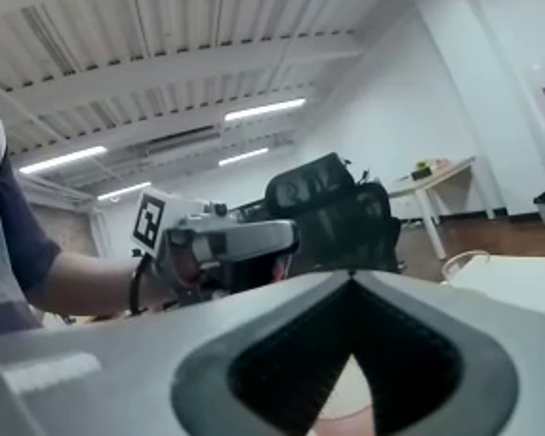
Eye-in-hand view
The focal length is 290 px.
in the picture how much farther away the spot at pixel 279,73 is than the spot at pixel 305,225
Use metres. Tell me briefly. 3.07 meters more distance.
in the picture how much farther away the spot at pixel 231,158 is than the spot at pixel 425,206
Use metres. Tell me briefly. 2.79 meters more distance.
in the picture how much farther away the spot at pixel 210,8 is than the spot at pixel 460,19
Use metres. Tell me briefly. 0.55 meters more distance.
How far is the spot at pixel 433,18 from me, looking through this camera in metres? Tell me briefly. Maybe 2.03 meters.
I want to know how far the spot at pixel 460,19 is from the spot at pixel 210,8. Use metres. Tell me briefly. ~2.42 meters
